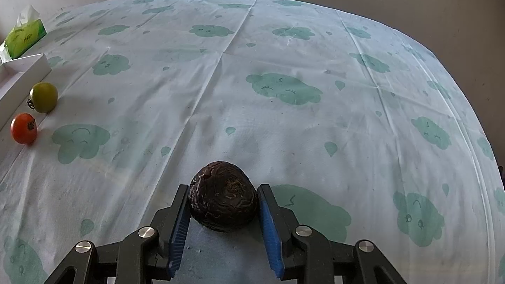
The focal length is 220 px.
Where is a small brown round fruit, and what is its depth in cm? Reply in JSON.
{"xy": [223, 197], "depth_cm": 10.4}
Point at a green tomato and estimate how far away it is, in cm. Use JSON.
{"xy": [43, 94], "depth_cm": 16.7}
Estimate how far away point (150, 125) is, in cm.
16.5
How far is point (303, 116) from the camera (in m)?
0.168
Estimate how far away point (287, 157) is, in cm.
14.4
